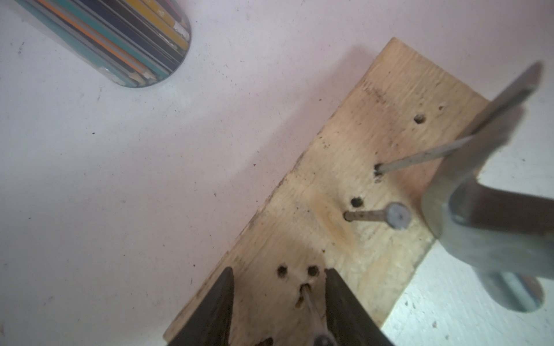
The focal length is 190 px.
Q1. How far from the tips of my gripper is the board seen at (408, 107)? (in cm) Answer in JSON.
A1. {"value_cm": 11.6}

